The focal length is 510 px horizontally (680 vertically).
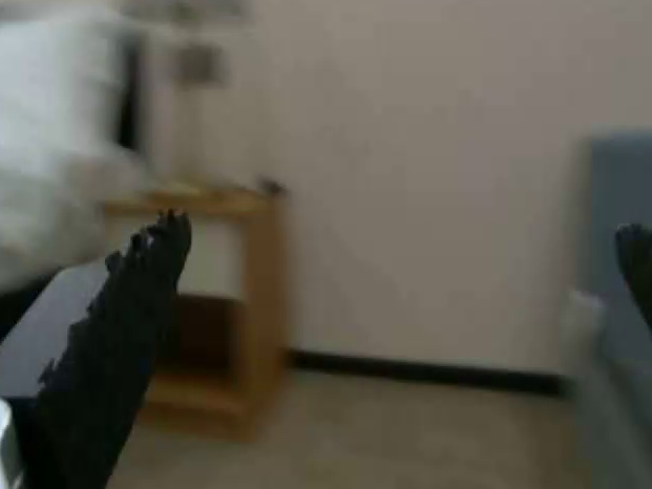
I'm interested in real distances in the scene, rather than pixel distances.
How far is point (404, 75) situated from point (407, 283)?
17.91 inches

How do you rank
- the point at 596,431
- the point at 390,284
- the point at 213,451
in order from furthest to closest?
the point at 390,284 → the point at 213,451 → the point at 596,431

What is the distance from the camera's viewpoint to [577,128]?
1.340 meters

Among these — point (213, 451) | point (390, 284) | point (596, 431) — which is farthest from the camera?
point (390, 284)

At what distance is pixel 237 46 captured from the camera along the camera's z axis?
157.1 centimetres

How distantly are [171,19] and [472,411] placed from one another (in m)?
1.107

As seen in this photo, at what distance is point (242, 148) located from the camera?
1600 millimetres

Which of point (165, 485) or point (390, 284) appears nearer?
point (165, 485)

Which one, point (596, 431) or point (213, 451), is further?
point (213, 451)

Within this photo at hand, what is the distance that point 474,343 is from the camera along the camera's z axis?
147.0cm

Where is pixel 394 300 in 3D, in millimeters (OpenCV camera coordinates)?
(206, 124, 1516)

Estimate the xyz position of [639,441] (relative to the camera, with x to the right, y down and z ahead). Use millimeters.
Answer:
(459, 216, 719)

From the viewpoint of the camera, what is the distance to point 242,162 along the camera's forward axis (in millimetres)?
1605

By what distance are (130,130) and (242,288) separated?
2.189 ft

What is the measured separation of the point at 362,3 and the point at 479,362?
84.9 cm

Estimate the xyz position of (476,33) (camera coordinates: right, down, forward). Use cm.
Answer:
(41.7, -44.0, 138.2)

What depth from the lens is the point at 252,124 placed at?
1.584 m

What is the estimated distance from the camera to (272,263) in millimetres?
1414

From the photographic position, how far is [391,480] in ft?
3.685

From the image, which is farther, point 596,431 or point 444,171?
point 444,171

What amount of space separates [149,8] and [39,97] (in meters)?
0.382

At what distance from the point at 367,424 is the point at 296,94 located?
745mm

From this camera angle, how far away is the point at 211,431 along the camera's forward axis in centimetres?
128.3
